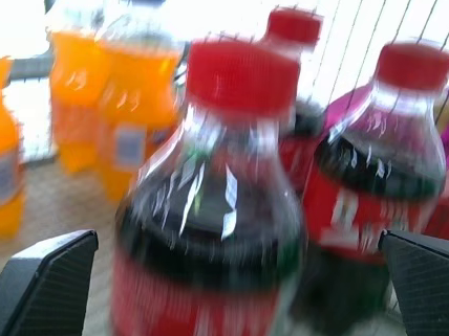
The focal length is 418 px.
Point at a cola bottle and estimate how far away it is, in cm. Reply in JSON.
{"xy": [203, 254], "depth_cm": 11.9}
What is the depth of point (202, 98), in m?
0.120
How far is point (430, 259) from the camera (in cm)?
8.2
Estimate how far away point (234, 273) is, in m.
0.120
